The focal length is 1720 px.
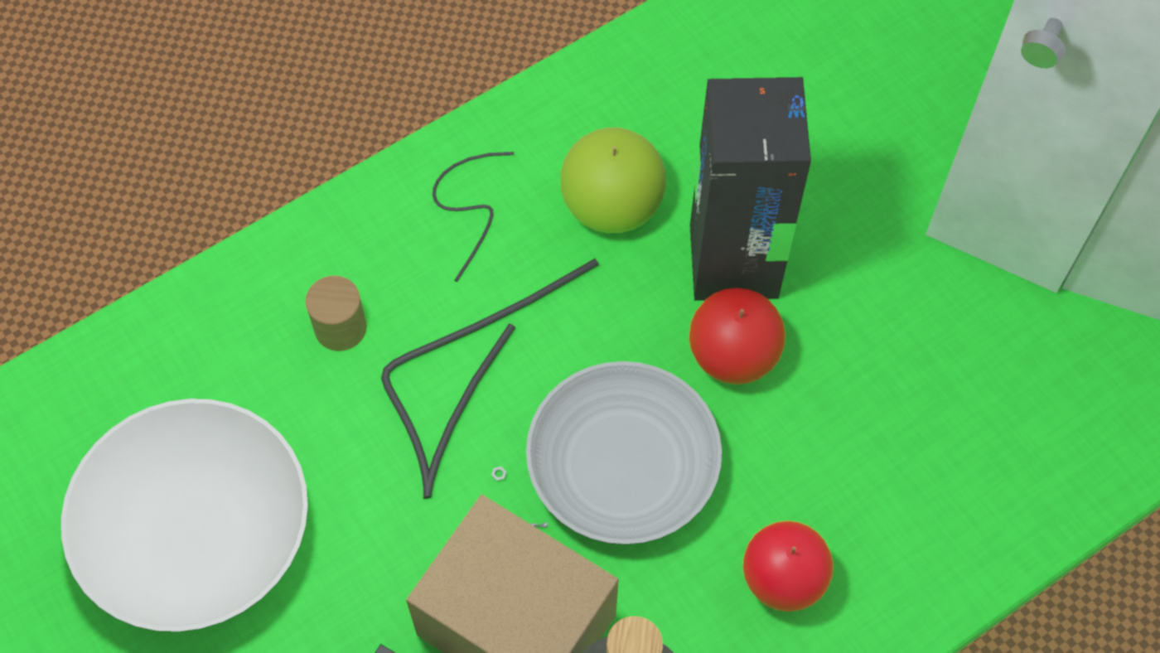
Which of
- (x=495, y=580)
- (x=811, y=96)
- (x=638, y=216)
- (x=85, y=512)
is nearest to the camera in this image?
(x=495, y=580)

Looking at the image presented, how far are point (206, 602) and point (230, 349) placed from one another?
0.206 metres

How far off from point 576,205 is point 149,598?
43.3 centimetres

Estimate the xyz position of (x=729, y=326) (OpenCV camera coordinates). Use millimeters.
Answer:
(110, 0, 1272)

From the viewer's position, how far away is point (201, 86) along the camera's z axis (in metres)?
2.458

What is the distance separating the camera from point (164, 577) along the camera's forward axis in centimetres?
125.1

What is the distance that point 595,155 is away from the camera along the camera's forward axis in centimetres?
132.5

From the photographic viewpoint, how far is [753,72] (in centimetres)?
144.8

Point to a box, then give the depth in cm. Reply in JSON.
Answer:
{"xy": [510, 590], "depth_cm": 116.1}

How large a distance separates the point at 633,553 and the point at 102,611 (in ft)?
1.269

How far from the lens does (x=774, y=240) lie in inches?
49.92

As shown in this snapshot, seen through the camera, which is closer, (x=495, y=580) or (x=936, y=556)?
(x=495, y=580)

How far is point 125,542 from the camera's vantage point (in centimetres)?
125.8

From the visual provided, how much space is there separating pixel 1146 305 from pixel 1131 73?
290 millimetres

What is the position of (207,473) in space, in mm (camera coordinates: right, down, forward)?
(-278, 110, 1285)

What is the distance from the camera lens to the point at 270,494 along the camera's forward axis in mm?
1268

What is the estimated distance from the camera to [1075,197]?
1240 millimetres

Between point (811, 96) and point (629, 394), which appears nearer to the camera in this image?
point (629, 394)
